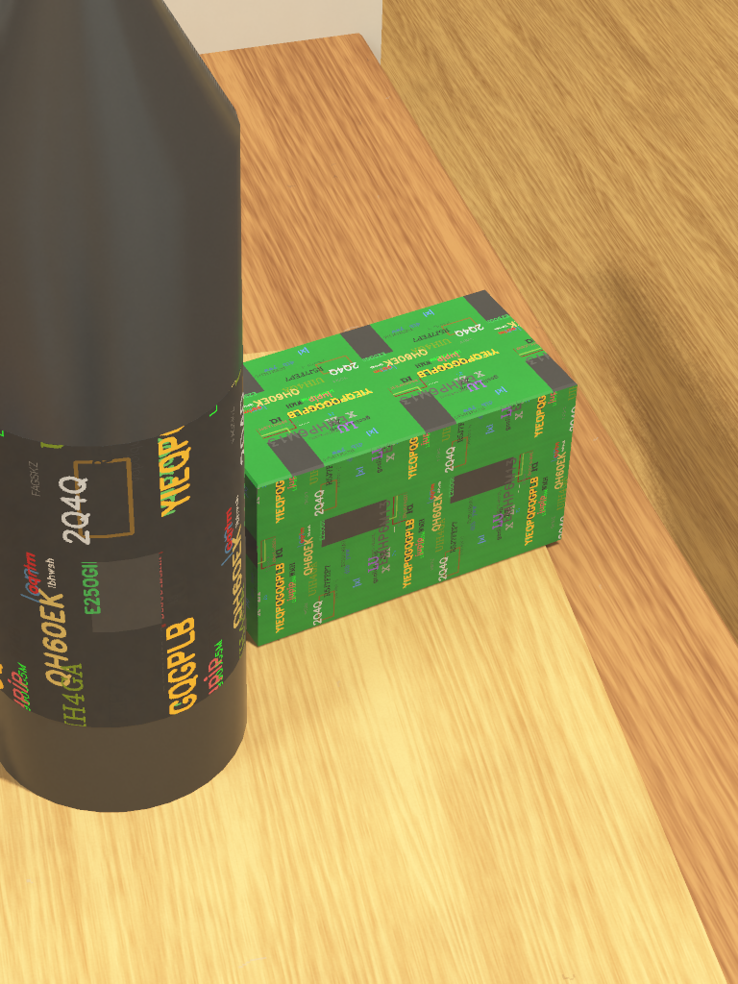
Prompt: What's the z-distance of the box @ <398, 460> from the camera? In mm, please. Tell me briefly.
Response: About 808 mm from the camera.

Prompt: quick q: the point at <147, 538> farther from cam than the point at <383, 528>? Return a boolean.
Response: false

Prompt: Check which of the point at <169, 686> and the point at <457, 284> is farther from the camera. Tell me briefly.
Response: My answer is the point at <457, 284>.

